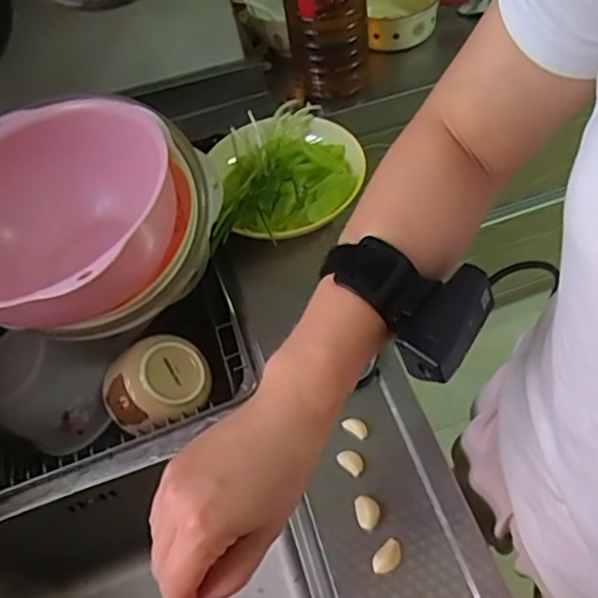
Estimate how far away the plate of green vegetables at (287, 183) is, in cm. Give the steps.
Edges: (210, 162), (366, 163)
Actual size ≈ 18.9 cm
Size in pixels = sqrt((366 - 210)^2 + (163 - 162)^2) = 156 px
Focal length ≈ 590 px
Depth = focal length * actual size / size in pixels = 590 * 18.9 / 156 = 71.5 cm
